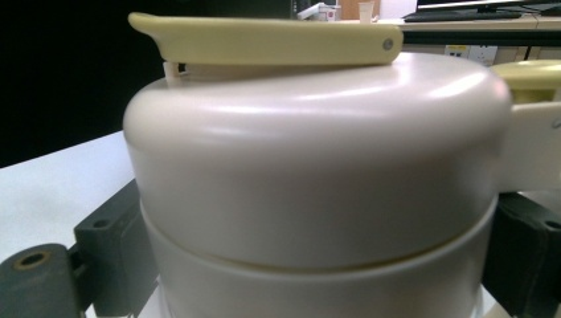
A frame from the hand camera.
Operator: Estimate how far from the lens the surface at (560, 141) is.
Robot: 6.1 centimeters.
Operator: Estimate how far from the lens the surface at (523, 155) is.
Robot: 6.2 centimeters.
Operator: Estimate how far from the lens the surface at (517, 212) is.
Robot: 6.5 centimeters.
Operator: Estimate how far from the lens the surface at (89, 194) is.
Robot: 28.5 centimeters.
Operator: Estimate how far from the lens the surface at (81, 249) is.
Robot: 6.4 centimeters.
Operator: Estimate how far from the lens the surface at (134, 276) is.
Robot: 7.0 centimeters.
